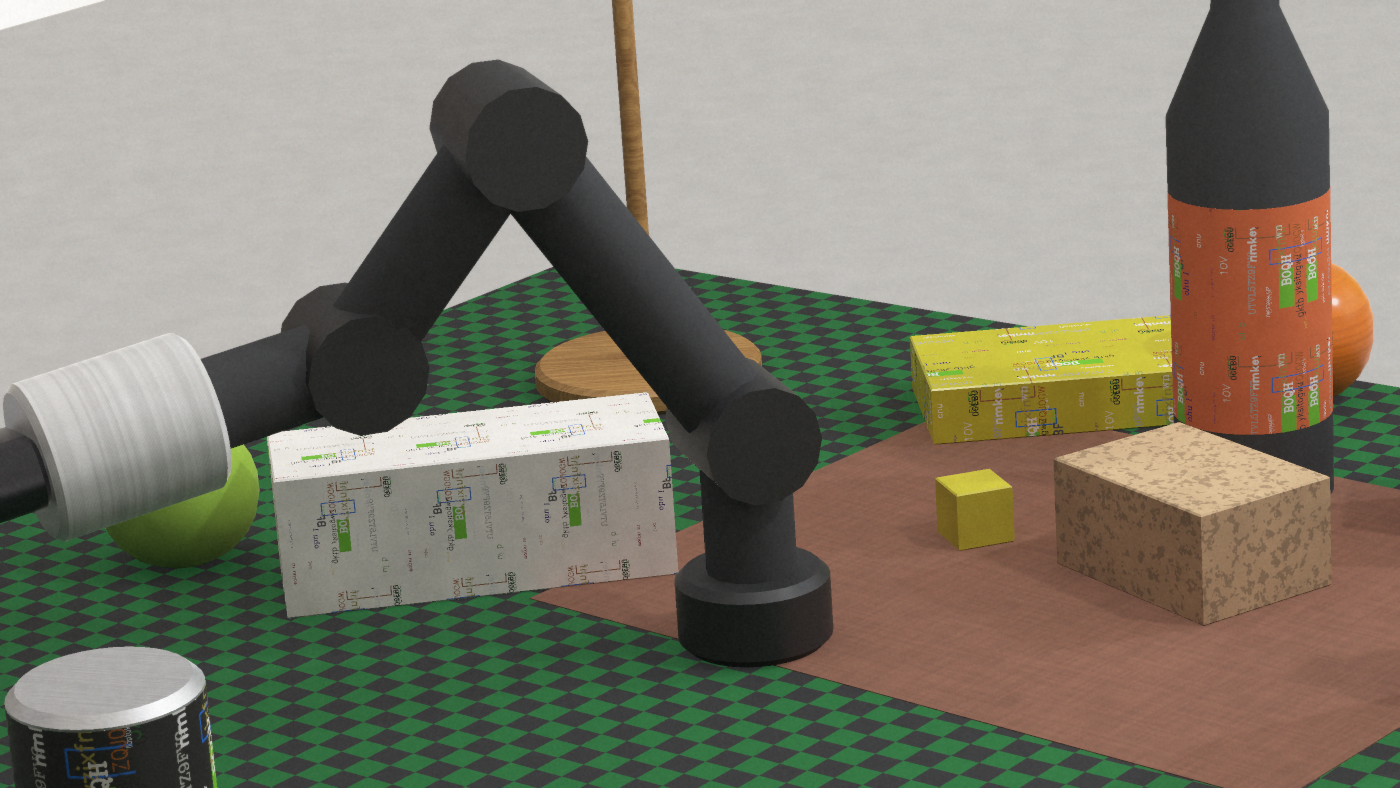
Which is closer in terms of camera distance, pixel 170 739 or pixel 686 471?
pixel 170 739

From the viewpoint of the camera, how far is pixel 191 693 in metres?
1.423

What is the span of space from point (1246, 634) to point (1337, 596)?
0.196 ft

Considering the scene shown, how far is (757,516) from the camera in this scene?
168.5cm

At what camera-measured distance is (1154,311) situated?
4.962 metres

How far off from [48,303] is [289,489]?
11.902 feet

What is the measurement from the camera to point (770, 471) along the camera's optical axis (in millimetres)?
1671

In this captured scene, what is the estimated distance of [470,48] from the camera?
21.825ft

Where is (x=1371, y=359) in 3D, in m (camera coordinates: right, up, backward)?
(0.818, 0.042, -4.719)

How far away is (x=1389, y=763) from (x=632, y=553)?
0.402m

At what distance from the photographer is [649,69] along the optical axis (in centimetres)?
641.8

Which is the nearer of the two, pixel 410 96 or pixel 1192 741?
pixel 1192 741

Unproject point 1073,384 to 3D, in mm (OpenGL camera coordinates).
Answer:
(189, 5, -1956)

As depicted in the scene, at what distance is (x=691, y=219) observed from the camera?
5521mm

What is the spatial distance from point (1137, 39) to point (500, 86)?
192.68 inches

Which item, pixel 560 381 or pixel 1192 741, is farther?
pixel 560 381

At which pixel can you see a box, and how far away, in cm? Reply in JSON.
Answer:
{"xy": [473, 505], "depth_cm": 178.4}

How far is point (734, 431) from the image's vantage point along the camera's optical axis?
1.660 metres
